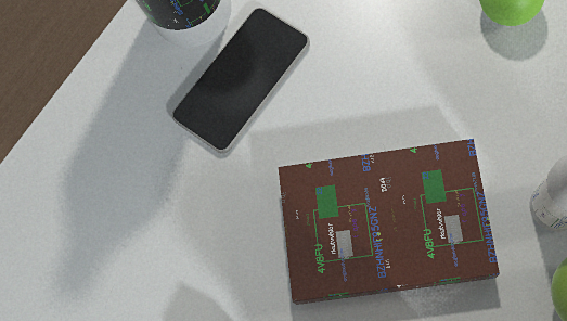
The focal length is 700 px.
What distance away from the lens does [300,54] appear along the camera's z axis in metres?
0.730

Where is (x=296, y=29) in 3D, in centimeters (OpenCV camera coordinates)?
(1.4, -13.8, 73.8)

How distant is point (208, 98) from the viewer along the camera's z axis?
2.400ft

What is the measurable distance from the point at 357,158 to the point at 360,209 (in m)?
0.050

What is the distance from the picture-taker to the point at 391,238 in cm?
64.0

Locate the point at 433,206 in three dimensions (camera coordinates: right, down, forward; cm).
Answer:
(13.9, 4.3, 64.2)

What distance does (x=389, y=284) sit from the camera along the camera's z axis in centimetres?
62.8

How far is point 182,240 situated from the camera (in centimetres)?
70.2

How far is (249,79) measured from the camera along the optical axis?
73.0cm

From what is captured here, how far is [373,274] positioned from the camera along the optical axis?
63.3 centimetres

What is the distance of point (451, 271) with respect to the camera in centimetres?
62.3

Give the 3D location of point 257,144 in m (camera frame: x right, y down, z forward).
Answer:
(-0.026, -0.016, 0.717)

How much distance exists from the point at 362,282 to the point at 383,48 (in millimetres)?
248

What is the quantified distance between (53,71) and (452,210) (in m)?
1.481

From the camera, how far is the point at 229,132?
0.717 metres
